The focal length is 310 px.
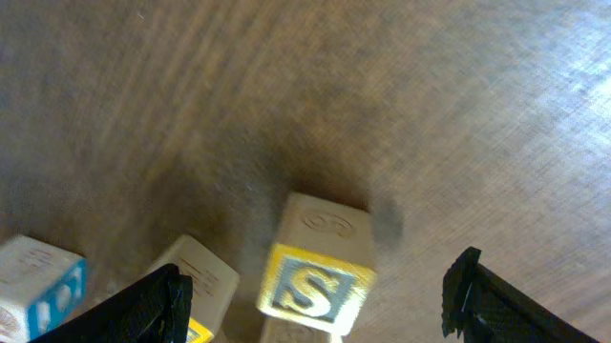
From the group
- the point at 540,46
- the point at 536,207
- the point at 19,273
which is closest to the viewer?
the point at 540,46

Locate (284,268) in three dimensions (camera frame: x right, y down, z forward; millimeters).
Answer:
(-6, 30, 94)

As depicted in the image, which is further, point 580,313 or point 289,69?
point 580,313

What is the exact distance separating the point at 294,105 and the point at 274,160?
0.88 inches

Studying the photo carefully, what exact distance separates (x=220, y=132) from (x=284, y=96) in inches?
1.12

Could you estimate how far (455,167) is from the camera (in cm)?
10.8

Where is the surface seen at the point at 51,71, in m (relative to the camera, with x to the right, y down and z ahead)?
(-0.093, -0.036, 0.113)

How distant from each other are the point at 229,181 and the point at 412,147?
7.0 centimetres

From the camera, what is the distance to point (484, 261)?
0.122 m

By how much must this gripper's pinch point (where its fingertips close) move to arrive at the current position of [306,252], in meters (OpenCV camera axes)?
(0.001, -0.011, -0.004)

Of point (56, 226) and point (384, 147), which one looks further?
point (56, 226)

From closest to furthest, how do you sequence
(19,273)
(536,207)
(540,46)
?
(540,46)
(536,207)
(19,273)

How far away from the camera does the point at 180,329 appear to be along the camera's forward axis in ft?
0.275

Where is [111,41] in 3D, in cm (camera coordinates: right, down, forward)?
(-6.6, -4.4, 10.5)

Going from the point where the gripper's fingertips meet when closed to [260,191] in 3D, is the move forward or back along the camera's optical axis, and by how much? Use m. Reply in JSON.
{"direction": "forward", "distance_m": 0.027}

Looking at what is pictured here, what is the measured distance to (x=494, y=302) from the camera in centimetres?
6.8

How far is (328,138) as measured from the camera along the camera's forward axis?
0.360ft

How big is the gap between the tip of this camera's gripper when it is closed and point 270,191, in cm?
4.0

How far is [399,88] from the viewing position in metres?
0.099

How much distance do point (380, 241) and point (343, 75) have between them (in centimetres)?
6.7

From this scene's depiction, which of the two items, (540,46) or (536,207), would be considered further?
(536,207)

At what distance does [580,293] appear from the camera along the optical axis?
0.402ft

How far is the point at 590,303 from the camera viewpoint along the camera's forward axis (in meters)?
0.124

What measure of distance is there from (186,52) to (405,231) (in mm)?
103

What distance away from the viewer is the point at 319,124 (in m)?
0.108

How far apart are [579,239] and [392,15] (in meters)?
0.106

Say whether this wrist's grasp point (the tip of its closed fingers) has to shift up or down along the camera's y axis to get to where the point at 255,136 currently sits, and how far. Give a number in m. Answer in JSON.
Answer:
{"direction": "up", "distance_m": 0.047}
